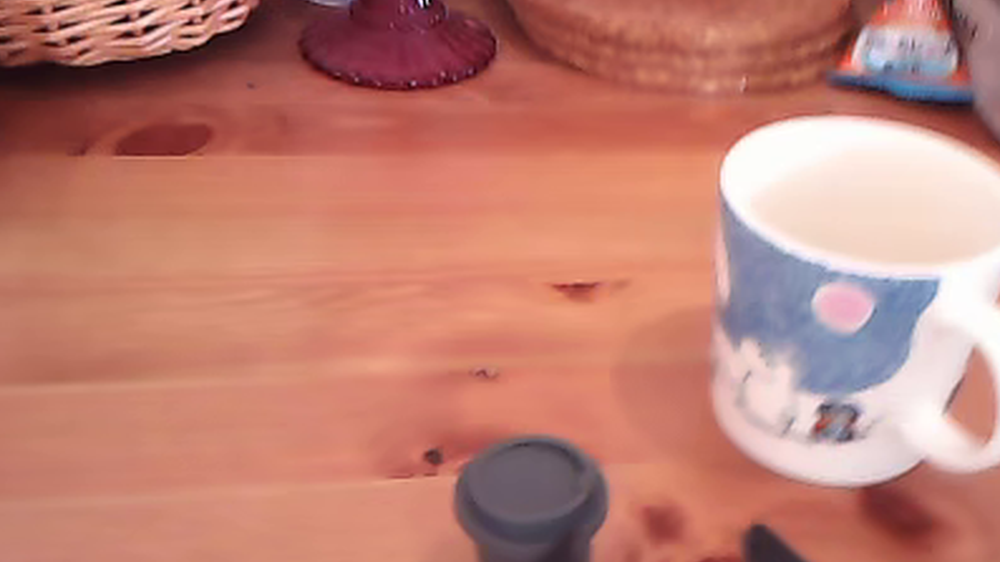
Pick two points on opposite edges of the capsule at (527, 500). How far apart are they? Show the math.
Real size: about 3.3 cm
Edges: (471, 536), (592, 459)
Apparent size = sqrt((592 - 471)^2 + (536 - 459)^2) = 143 px
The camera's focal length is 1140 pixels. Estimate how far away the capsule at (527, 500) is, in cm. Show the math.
Distance from the camera = focal length * real size / apparent size = 1140 * 3.3 / 143 = 26.3 cm
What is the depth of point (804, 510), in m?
0.322
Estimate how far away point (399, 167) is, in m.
0.462
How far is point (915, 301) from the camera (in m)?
0.288
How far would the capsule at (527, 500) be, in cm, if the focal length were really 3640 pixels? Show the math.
Distance from the camera = focal length * real size / apparent size = 3640 * 3.3 / 143 = 84.0 cm
